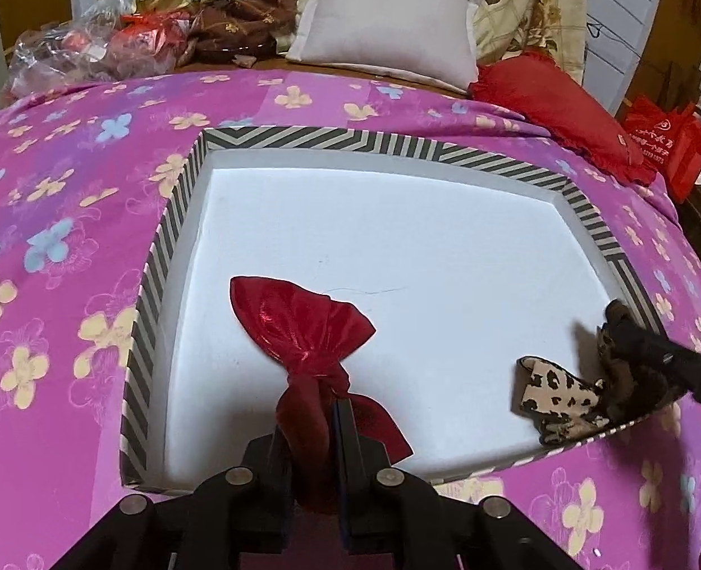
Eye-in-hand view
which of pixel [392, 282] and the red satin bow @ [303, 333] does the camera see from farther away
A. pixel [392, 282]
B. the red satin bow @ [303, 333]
A
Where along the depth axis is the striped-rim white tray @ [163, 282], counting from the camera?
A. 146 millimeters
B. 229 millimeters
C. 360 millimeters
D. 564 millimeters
A
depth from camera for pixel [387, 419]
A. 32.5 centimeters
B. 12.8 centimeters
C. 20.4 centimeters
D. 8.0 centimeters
B
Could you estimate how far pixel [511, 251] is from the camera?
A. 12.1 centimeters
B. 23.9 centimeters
B
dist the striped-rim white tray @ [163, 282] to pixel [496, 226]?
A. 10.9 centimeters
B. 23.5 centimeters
B
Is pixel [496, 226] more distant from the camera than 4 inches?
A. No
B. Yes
B
